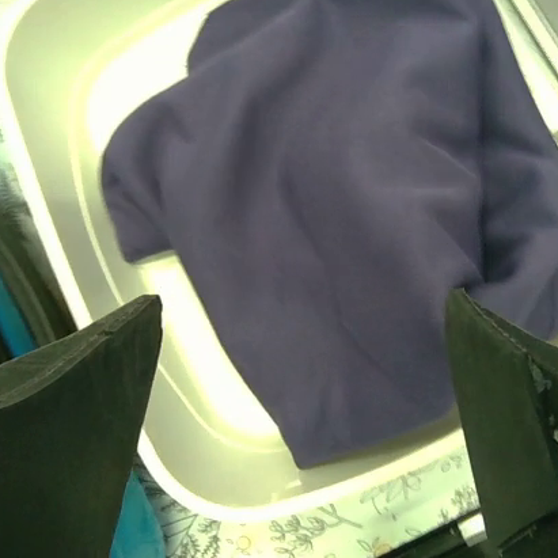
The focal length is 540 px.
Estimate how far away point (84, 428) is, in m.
0.098
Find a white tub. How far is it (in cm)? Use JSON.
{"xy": [29, 50], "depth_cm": 34.3}
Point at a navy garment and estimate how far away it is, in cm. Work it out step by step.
Position in the image: (336, 205)
Opposite edges: (193, 281), (535, 107)
Apparent size = sqrt((535 - 193)^2 + (281 - 107)^2) = 384 px
Real size ≈ 22.0 cm
Depth = focal length * real size / apparent size = 540 * 22.0 / 384 = 30.9 cm
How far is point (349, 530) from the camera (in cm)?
35.3
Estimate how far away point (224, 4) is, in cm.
32.8
